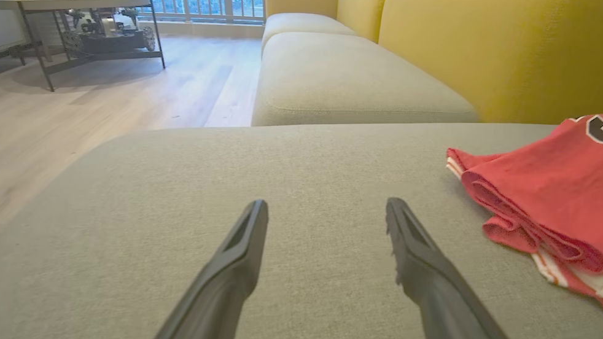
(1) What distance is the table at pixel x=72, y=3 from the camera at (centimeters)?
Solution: 165.9 cm.
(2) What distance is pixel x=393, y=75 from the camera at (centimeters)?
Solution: 87.0 cm.
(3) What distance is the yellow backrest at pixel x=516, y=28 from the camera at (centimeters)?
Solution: 65.3 cm.
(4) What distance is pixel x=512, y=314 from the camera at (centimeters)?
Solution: 20.2 cm.
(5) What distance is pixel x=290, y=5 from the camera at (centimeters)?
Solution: 267.4 cm.
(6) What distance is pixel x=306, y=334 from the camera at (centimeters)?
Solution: 19.5 cm.
